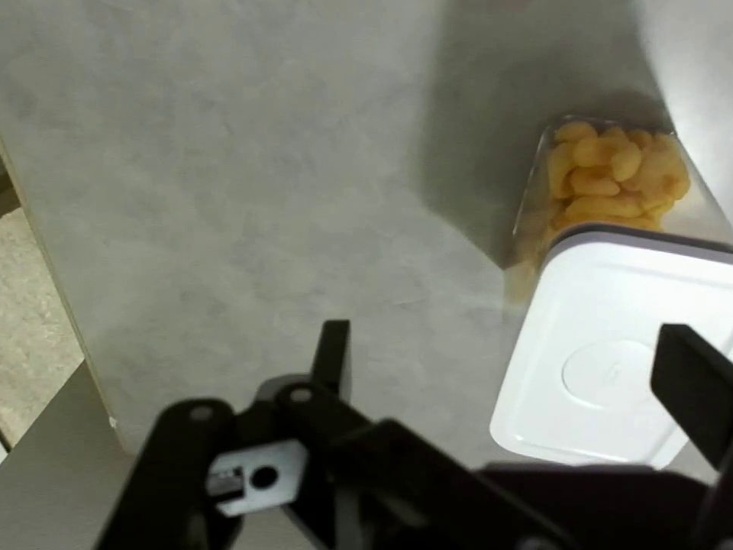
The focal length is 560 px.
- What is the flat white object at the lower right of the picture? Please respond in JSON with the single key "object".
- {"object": "lid"}
- Can you tell how far the container wall at x=703, y=206 is from the camera? Tell me briefly.
- Approximately 28.5 cm.
- Give me the depth of the bare table at x=256, y=192. Answer in a sentence.
- The bare table at x=256, y=192 sits about 46.0 cm away.
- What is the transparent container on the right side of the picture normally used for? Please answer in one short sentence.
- It is normally used for storing food.
- What's nearer the camera in this picture, the spot at pixel x=163, y=230 or the spot at pixel x=692, y=380? Answer in a sentence.
- The nearer one is the spot at pixel x=692, y=380.
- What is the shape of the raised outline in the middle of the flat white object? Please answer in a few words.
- Round, like a circle.
